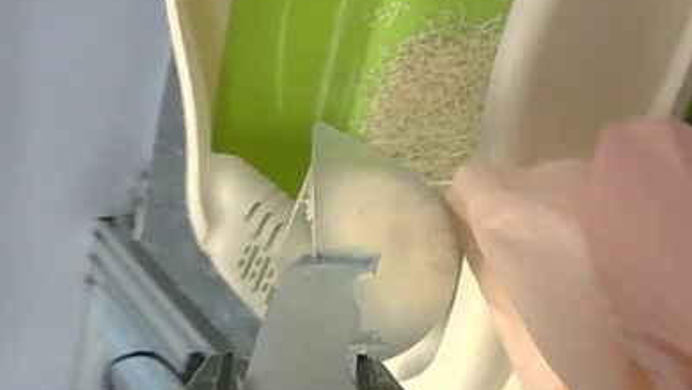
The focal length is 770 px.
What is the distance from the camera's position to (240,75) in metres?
0.482

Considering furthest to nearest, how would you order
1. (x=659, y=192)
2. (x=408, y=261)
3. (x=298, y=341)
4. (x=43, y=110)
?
(x=43, y=110)
(x=408, y=261)
(x=659, y=192)
(x=298, y=341)

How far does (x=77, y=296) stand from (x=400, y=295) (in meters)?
0.734

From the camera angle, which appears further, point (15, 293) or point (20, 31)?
point (15, 293)

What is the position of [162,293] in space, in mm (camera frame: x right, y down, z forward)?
(-176, 95, 717)

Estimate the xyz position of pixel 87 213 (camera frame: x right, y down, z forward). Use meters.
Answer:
(-0.274, 0.021, 0.801)

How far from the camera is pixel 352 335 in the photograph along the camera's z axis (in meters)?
0.154

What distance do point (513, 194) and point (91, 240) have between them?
0.708 meters

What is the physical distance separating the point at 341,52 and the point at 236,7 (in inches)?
3.27

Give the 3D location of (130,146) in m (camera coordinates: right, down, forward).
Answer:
(-0.225, -0.049, 0.795)

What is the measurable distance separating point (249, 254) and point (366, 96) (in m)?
0.131

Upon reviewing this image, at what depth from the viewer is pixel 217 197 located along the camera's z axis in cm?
47.8

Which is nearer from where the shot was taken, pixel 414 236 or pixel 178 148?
pixel 414 236

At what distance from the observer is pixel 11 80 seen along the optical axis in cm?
68.1

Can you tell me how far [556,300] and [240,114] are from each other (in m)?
0.349

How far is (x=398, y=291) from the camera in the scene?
0.615ft

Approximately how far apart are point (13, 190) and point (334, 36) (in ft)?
1.298

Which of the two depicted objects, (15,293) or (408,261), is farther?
(15,293)

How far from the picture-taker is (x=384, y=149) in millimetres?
495

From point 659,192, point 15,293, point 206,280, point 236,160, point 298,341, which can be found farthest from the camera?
point 15,293

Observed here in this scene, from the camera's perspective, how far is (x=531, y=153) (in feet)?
0.880

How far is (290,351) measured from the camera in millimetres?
147

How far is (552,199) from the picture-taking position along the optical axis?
0.598ft
